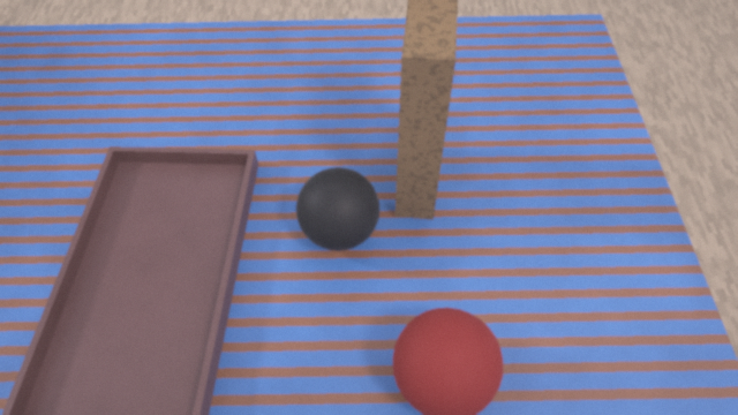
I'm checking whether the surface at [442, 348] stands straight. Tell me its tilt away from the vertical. 78 degrees
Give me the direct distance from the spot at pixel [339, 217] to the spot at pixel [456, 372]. 3.3 in
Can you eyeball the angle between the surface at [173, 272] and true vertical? 90 degrees
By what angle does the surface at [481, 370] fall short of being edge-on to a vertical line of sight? 51 degrees
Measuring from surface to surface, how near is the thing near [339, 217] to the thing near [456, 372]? 1.8 in
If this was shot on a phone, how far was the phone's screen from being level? 35 degrees
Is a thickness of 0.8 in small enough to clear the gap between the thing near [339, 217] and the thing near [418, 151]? nope
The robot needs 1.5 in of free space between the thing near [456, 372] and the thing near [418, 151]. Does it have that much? yep
